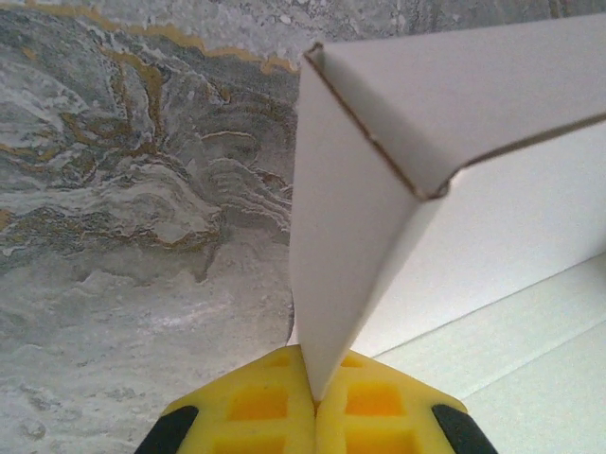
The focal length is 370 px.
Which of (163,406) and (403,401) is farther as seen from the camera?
(163,406)

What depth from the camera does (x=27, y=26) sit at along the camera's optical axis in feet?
0.262

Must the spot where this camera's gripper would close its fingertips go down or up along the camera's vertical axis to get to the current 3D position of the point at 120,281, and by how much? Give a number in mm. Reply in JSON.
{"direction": "up", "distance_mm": 20}

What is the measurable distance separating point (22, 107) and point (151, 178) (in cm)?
3.1

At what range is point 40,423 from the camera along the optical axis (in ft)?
0.346

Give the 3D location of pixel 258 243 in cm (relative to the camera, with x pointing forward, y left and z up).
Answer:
(11.7, 1.6, -0.5)

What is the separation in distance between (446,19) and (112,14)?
100 millimetres

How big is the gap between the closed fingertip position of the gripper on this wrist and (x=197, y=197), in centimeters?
5.6

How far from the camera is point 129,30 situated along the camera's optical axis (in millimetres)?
87

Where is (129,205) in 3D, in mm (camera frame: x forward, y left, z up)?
(99, 48, 6)

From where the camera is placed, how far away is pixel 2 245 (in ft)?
0.293

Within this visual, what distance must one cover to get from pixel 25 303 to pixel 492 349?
17.3 cm

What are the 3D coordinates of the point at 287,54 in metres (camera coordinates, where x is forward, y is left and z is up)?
(0.104, 0.006, 0.049)

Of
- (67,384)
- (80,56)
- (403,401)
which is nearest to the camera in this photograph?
(403,401)

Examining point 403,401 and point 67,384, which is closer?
point 403,401

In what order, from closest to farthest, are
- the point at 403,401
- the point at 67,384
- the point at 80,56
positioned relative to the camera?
the point at 403,401
the point at 80,56
the point at 67,384

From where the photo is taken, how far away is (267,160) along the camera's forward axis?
111mm

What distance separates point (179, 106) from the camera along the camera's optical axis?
0.097m

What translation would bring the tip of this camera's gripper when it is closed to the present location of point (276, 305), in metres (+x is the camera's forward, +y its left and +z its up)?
(0.034, 0.012, 0.009)

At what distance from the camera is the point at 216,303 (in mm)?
117

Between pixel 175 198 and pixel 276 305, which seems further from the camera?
pixel 276 305

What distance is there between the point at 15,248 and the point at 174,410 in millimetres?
63

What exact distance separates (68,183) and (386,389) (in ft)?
0.288

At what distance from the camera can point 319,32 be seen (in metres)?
0.106

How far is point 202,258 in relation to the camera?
0.111 meters

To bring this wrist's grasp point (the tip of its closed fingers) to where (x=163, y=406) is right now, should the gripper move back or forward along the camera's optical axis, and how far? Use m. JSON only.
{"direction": "forward", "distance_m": 0.027}

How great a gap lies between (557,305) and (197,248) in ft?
0.560
